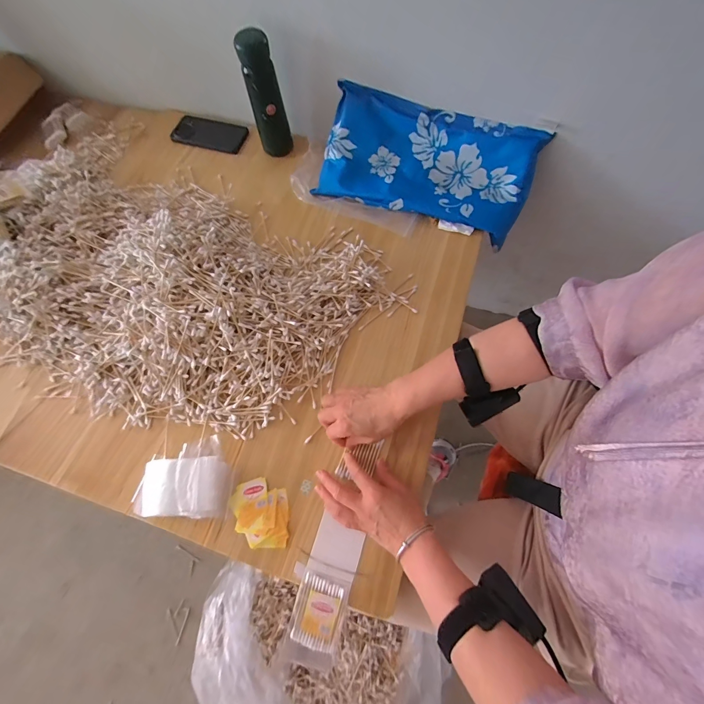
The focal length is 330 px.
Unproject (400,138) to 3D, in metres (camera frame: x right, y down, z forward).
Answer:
(0.081, -0.354, 0.554)

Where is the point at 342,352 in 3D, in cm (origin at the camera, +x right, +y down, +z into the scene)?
(-1.4, 0.0, 50.6)

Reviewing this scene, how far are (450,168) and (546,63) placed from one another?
202mm

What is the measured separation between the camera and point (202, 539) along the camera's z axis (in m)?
0.429

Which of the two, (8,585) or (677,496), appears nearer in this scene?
(677,496)

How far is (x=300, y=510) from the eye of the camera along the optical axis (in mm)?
446

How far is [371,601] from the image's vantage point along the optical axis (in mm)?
409

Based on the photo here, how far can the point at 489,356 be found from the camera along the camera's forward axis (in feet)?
1.189

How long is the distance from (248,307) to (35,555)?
3.235 ft

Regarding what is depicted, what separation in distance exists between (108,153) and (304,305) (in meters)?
0.553

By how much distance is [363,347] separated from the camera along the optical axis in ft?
1.665

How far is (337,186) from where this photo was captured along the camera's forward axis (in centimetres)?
58.4

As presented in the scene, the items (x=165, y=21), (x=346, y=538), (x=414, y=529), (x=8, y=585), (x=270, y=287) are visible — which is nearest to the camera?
(x=414, y=529)

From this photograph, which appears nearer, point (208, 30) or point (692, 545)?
point (692, 545)

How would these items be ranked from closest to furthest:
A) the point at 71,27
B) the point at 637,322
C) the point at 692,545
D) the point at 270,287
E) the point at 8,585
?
the point at 692,545 < the point at 637,322 < the point at 270,287 < the point at 71,27 < the point at 8,585

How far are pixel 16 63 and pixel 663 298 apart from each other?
1176 mm

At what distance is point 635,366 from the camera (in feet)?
0.860

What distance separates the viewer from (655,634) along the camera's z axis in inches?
7.66

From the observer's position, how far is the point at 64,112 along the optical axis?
2.332 ft

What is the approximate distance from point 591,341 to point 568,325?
2.3 cm

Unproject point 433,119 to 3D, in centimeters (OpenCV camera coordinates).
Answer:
(12.8, -36.5, 52.4)

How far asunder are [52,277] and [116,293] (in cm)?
10.5

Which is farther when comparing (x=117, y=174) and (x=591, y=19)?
(x=117, y=174)
